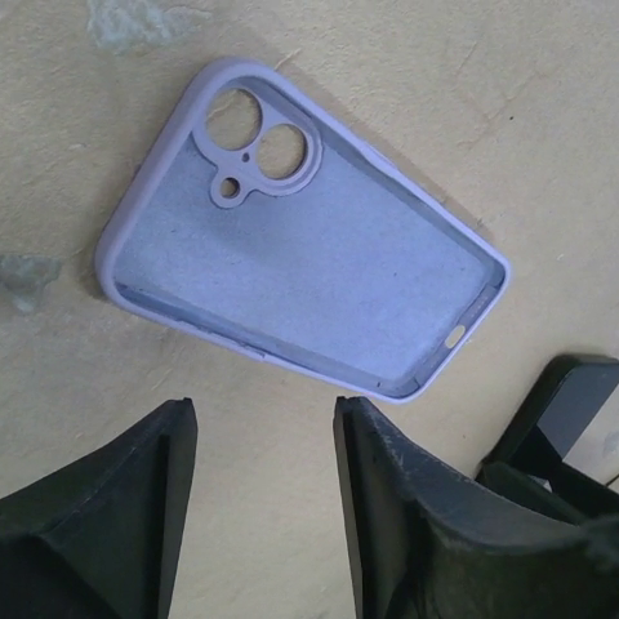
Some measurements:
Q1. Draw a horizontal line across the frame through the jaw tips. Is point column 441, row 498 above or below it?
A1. Below.

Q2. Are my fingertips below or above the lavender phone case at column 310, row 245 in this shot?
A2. Below.

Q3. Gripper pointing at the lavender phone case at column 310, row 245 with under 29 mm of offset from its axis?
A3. Yes.

